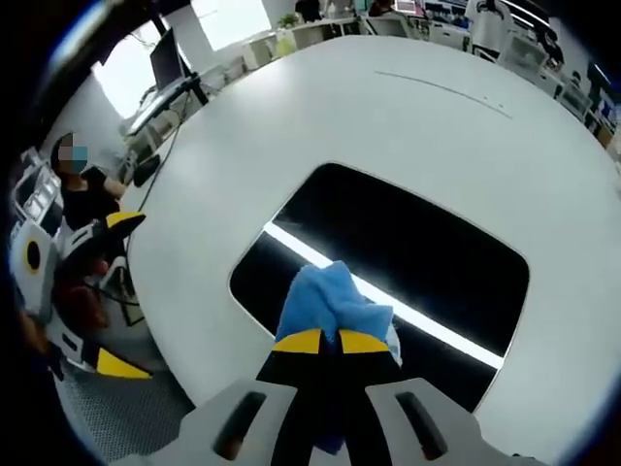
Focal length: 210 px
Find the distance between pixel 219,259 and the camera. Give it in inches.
7.5 inches.
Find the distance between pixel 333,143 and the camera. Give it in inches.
8.9 inches.
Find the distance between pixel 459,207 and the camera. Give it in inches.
6.2 inches.
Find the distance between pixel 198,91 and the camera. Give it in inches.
23.4 inches.
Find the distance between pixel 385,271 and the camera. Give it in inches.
5.7 inches.
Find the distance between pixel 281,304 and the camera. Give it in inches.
6.0 inches.
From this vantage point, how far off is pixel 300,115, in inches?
10.8 inches.
